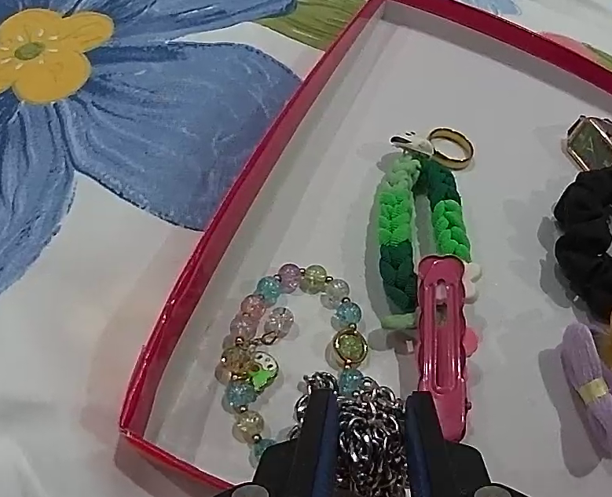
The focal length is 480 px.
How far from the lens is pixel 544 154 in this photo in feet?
0.744

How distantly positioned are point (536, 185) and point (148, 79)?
0.603 ft

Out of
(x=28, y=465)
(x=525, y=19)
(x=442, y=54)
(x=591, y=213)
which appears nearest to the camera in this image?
(x=28, y=465)

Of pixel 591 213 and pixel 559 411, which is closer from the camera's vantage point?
pixel 559 411

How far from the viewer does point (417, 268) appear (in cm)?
15.3

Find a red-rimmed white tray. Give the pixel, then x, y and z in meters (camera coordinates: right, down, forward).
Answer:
[268, 143], at (-0.013, -0.036, 0.164)

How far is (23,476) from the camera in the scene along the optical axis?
10.5 centimetres

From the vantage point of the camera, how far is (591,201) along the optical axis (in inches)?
7.08

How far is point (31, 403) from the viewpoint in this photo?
4.56 inches

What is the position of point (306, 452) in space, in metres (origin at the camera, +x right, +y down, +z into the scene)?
(-0.001, 0.041, 0.091)

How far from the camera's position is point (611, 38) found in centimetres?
30.7

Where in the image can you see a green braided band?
(416, 230)

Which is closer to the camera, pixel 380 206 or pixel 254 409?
pixel 254 409

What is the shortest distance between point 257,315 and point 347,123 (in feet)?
0.331

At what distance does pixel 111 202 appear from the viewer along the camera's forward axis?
157 millimetres

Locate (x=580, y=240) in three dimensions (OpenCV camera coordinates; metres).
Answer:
(0.108, -0.005, 0.170)

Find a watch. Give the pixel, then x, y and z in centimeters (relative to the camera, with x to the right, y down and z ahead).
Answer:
(610,148), at (15.5, -5.5, 21.1)

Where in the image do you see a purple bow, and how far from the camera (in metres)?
(591, 385), 0.137 metres

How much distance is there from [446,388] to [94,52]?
0.678ft

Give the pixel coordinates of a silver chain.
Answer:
[365, 440]

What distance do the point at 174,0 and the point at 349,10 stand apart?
10.1cm

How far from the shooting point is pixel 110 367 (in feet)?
0.417

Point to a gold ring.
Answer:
(451, 149)
